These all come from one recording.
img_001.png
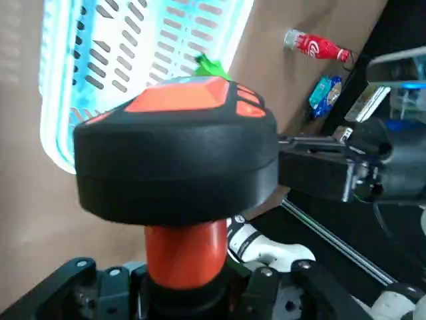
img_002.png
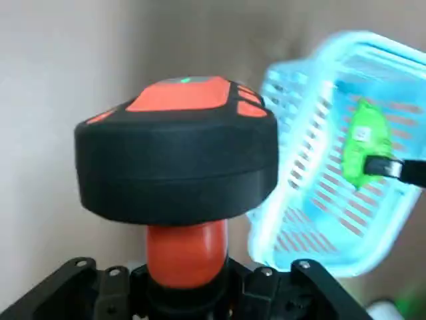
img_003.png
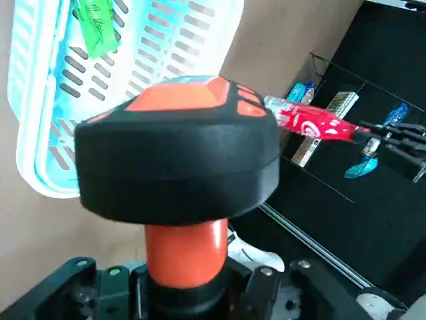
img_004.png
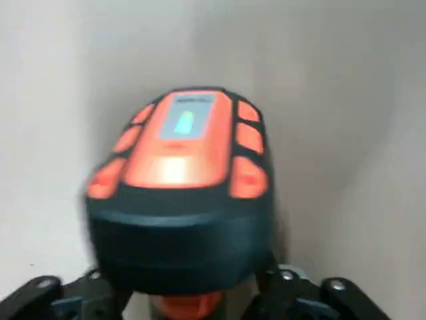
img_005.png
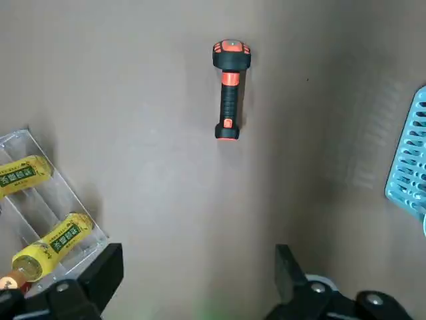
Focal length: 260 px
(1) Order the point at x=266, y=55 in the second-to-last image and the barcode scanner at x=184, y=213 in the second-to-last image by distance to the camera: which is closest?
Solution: The barcode scanner at x=184, y=213 in the second-to-last image, it seems.
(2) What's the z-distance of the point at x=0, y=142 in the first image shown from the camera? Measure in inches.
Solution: Roughly 15.9 inches.
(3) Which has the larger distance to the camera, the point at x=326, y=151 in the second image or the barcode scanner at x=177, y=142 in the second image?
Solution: I'd go with the point at x=326, y=151 in the second image.
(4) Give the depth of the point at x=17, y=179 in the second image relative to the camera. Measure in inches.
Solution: 15.3 inches, roughly.
